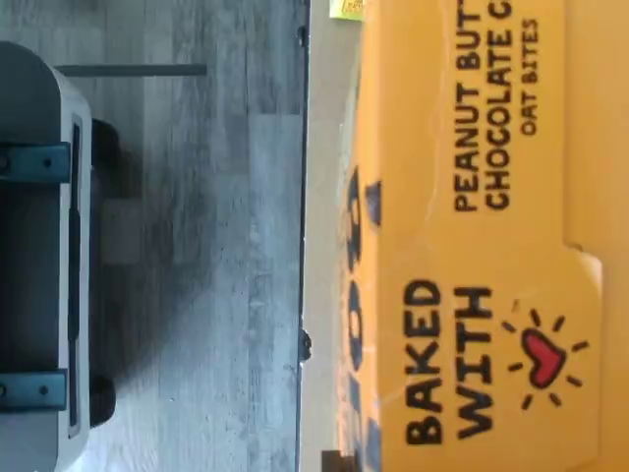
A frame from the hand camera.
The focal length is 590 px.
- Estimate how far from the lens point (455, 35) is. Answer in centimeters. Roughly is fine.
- 10 centimeters.
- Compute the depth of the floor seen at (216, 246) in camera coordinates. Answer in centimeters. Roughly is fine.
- 98 centimeters.
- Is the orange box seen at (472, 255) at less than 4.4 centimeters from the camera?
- Nope.
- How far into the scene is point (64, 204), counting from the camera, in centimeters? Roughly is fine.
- 65 centimeters.
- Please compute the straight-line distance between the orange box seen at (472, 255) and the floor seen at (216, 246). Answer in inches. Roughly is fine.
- 35 inches.
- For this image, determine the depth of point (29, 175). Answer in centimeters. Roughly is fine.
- 62 centimeters.
